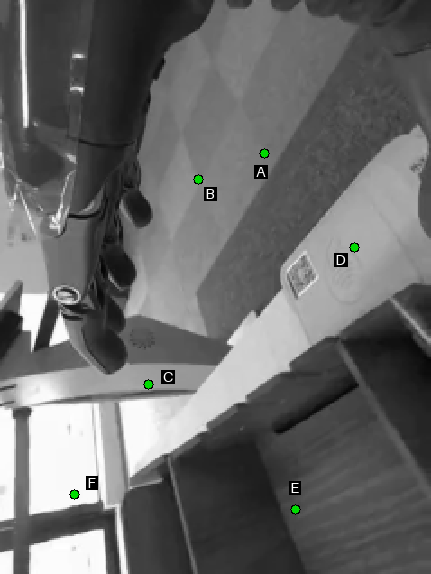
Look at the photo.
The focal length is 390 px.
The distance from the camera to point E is 0.2 m.
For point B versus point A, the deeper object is point B.
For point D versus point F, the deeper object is point F.
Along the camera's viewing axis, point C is 1.4 m out.
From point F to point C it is 2.5 m.
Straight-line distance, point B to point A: 0.7 m.
